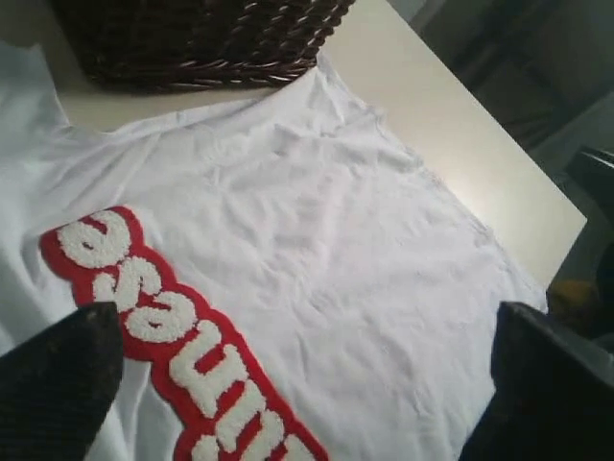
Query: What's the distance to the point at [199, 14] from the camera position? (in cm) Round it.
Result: 40 cm.
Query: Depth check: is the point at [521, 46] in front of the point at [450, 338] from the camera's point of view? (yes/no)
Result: No.
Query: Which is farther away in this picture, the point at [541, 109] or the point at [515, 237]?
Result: The point at [541, 109].
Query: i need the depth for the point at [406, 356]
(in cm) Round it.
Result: 41 cm.
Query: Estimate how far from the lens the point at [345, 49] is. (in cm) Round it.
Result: 73 cm.
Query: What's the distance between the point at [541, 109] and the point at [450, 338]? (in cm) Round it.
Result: 197 cm.
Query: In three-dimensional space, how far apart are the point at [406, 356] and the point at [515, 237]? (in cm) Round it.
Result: 34 cm.
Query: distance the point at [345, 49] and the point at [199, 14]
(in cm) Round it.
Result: 37 cm.
